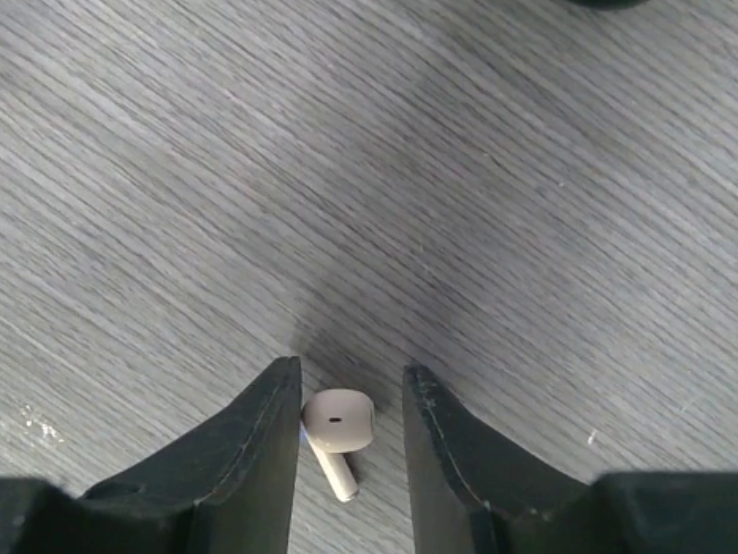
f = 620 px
Can you tell how far point x=610, y=497 is from the camera, in mm? 34 mm
Compute the depth of point x=91, y=45 in camera coordinates. In mm, please. 144 mm
At what distance from the camera does point x=564, y=68 appear, in mm? 130 mm
I need the actual distance from point x=86, y=548 to point x=339, y=410, not the on-screen one. In mm, please. 108 mm
